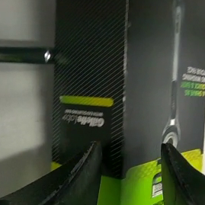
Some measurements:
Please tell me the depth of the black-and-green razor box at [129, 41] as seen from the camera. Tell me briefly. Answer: The camera is 14.8 centimetres from the black-and-green razor box at [129, 41].
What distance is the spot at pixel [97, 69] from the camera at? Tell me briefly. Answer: Maybe 15.7 centimetres.
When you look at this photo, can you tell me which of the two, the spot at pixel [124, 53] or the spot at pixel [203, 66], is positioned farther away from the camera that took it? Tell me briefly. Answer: The spot at pixel [203, 66] is more distant.
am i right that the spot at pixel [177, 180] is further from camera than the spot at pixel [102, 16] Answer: no
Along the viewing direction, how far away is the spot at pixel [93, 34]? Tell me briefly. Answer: About 15.8 centimetres.
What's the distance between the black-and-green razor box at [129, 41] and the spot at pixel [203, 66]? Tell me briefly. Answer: I get 8.5 centimetres.
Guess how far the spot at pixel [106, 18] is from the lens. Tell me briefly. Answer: 15.3 centimetres or so.
